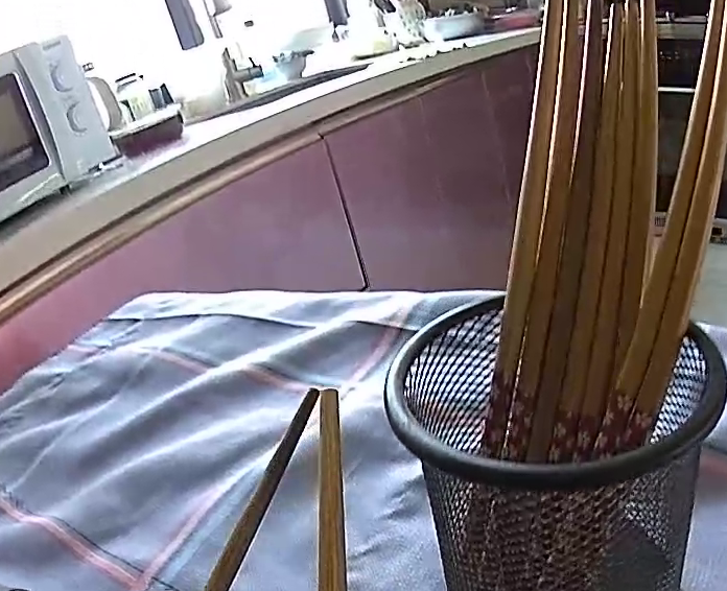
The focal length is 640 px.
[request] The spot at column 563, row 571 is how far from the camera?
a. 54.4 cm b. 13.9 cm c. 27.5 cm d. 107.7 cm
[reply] b
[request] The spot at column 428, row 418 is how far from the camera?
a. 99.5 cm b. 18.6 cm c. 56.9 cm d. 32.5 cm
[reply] b
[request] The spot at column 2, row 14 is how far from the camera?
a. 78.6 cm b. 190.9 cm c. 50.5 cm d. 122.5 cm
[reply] d
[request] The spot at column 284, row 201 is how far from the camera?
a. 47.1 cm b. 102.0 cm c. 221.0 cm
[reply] b
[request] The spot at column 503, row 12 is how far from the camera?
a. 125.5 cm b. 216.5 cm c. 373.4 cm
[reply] b
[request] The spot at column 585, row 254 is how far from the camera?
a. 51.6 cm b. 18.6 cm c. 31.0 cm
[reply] b
